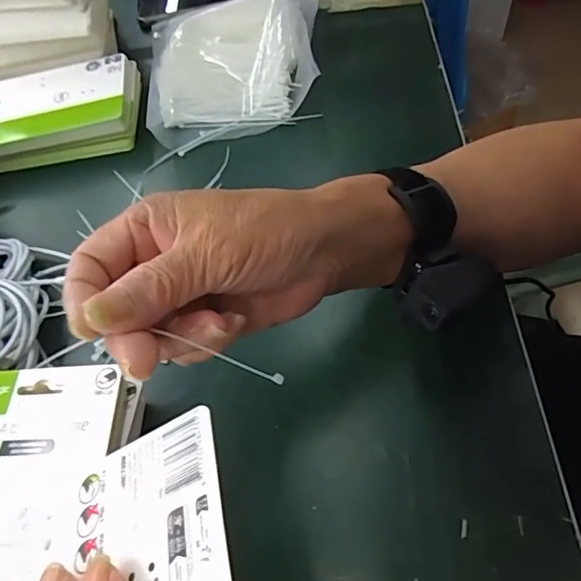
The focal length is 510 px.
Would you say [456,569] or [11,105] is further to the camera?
[11,105]

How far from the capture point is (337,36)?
52.7 cm

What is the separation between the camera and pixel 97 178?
49.7 cm

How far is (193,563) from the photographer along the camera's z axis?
0.571 ft

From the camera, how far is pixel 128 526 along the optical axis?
0.195m

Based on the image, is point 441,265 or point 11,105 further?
point 11,105

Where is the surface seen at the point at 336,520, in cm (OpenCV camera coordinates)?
(2.8, 13.4, 30.2)

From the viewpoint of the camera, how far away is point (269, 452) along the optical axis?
0.327 meters

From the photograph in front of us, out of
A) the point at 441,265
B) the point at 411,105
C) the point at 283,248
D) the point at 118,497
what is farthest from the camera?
the point at 411,105

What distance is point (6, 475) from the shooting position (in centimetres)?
29.1

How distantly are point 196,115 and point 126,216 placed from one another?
0.915 ft

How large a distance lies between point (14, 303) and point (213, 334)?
230mm

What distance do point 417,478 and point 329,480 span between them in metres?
0.054

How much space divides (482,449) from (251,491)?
14.4cm

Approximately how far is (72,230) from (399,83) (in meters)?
0.352

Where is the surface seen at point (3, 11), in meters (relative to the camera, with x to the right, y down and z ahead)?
(-0.279, -0.272, 0.491)

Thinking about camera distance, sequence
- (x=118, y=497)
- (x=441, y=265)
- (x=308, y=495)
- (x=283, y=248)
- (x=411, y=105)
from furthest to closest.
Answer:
(x=411, y=105), (x=308, y=495), (x=441, y=265), (x=283, y=248), (x=118, y=497)

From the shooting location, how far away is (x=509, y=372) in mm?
330

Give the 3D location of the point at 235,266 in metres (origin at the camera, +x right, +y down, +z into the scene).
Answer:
(-0.024, -0.011, 0.226)

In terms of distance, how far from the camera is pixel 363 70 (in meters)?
0.496

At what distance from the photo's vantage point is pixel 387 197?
0.279 meters

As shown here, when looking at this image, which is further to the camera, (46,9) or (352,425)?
(46,9)

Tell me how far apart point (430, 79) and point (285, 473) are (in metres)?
0.381
